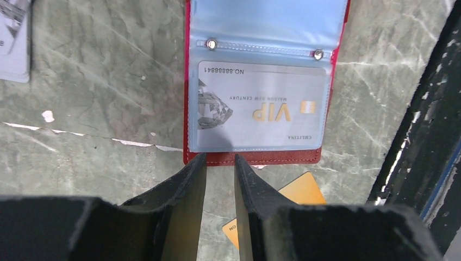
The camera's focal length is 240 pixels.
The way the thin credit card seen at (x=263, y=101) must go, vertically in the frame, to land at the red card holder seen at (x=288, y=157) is down.
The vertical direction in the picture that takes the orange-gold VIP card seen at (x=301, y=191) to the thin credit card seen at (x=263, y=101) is up.
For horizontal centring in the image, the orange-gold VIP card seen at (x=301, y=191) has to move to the left.
